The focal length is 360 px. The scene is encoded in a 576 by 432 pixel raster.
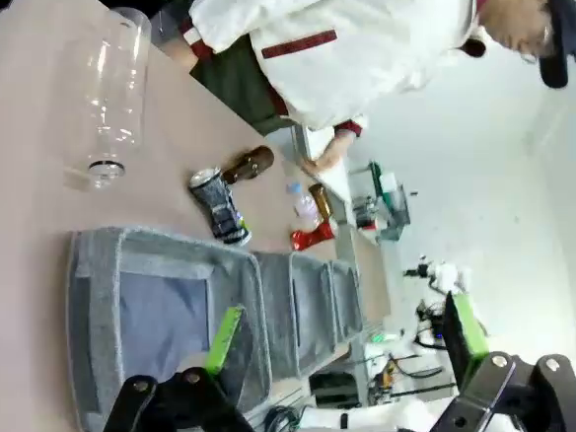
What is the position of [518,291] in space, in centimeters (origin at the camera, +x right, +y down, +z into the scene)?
(229.9, 75.5, 300.5)

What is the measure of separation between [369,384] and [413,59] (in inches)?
72.89

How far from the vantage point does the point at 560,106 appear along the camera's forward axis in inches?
107.94

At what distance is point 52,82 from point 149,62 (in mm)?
208

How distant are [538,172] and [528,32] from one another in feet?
11.243

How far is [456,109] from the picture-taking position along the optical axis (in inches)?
113.64

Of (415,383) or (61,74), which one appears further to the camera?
(415,383)

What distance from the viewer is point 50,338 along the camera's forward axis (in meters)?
0.274

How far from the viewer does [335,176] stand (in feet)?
5.380

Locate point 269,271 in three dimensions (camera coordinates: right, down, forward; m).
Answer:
(-0.030, 0.092, 0.585)

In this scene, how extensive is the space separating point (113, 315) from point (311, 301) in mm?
615

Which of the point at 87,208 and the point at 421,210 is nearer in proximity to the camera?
the point at 87,208

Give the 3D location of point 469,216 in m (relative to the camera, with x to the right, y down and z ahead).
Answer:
(1.908, 0.008, 3.425)

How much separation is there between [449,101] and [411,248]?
157.3 centimetres

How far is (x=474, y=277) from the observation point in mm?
3249

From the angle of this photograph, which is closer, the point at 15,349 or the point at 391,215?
the point at 15,349

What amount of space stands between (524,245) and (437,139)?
142.1cm

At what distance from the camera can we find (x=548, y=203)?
307.2 cm

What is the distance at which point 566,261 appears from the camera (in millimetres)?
2832

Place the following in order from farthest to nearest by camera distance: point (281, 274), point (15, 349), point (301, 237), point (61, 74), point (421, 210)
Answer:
1. point (421, 210)
2. point (301, 237)
3. point (281, 274)
4. point (61, 74)
5. point (15, 349)

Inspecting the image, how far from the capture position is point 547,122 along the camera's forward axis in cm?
296.4

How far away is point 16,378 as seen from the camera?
0.225 m

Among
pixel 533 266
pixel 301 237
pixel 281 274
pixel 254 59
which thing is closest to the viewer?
pixel 281 274
